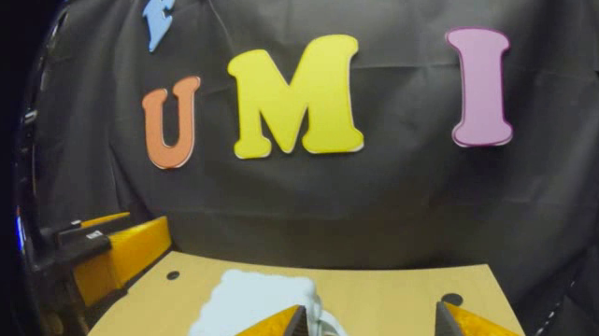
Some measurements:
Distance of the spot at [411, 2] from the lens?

It's 64.5 centimeters away.

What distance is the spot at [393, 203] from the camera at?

74.4 centimeters from the camera.

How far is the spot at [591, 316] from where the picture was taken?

Roughly 54.6 centimeters.

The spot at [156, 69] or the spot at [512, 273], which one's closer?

The spot at [512, 273], I think.

